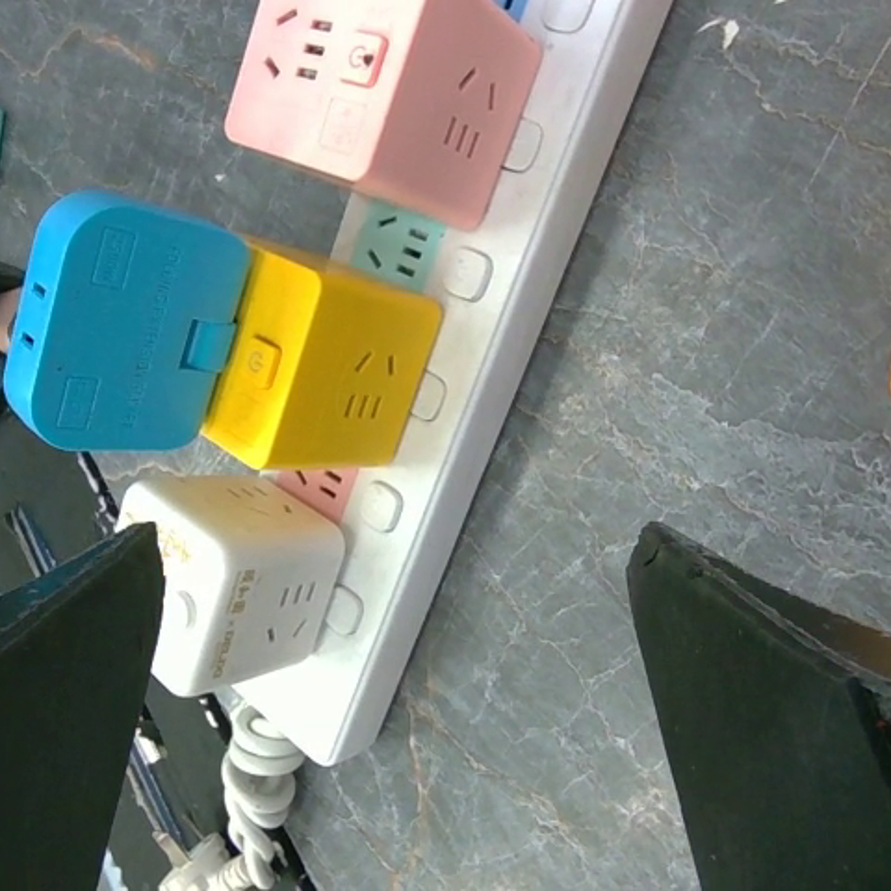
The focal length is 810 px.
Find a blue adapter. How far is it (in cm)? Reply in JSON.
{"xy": [121, 338], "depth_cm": 20.4}
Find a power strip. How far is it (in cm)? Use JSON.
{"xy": [323, 697], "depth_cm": 29.1}
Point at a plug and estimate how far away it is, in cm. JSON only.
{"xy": [383, 88], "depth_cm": 20.4}
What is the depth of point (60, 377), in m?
0.197
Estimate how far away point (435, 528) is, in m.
0.271
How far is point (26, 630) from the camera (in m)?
0.095
